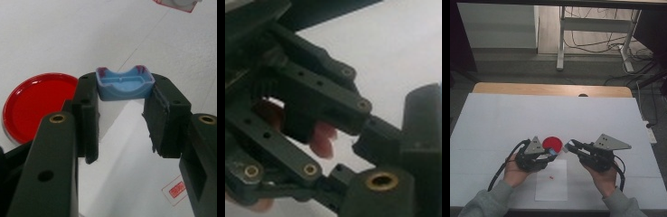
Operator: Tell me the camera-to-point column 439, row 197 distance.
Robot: around 72 millimeters
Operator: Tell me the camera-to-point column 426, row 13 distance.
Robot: around 519 millimeters
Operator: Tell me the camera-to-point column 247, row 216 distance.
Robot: around 307 millimeters
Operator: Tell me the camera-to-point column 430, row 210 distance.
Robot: around 73 millimeters
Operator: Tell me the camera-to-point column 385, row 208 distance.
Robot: around 63 millimeters
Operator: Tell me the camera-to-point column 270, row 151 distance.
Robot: around 168 millimeters
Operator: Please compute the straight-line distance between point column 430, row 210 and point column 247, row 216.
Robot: around 252 millimeters
